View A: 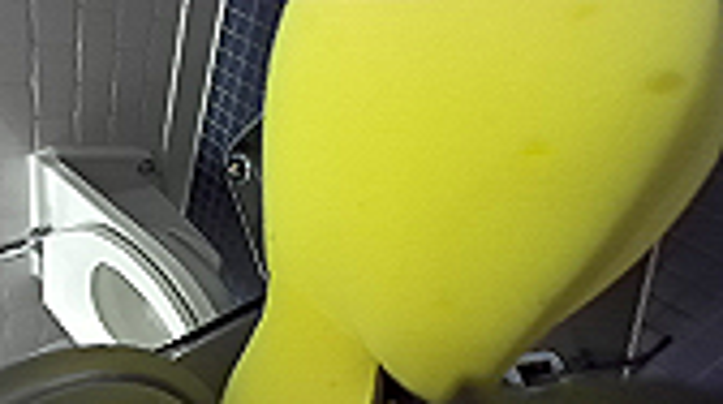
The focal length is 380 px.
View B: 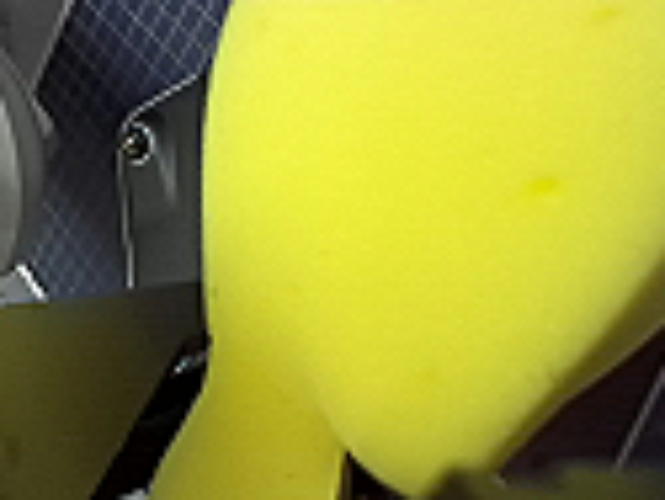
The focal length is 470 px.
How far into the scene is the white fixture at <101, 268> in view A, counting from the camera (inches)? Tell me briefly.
I'd estimate 32 inches.
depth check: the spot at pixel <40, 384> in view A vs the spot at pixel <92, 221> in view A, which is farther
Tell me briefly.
I think the spot at pixel <92, 221> in view A.
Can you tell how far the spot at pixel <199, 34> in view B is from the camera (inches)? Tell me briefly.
The depth is 36 inches.
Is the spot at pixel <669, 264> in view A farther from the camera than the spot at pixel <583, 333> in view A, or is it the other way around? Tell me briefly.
The spot at pixel <669, 264> in view A lies farther out.
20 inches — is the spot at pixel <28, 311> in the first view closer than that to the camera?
No
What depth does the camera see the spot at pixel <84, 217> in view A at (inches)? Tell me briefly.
It's 31 inches away.
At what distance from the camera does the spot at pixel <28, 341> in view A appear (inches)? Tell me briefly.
Somewhere near 43 inches.
